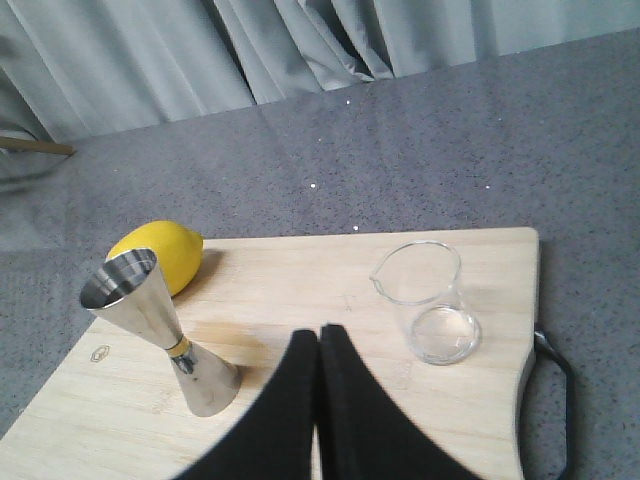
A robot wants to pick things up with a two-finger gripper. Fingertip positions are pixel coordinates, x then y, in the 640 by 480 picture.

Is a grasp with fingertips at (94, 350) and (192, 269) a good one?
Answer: Yes

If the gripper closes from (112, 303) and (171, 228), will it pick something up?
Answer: No

